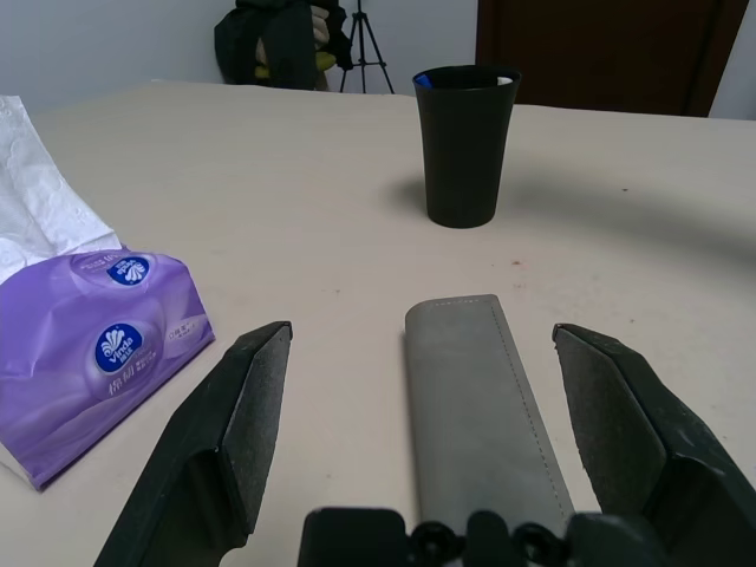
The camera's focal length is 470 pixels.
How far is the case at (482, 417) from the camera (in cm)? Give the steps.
Actual size ≈ 5.8 cm
Endpoints: (410, 425), (539, 412)
Size in the image = sqrt((539 - 410)^2 + (425 - 412)^2) = 130 px
Distance from the camera = focal length * actual size / size in the image = 470 * 5.8 / 130 = 21.0 cm
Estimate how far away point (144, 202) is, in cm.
48.7
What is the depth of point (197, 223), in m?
0.437
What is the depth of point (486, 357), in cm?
23.0
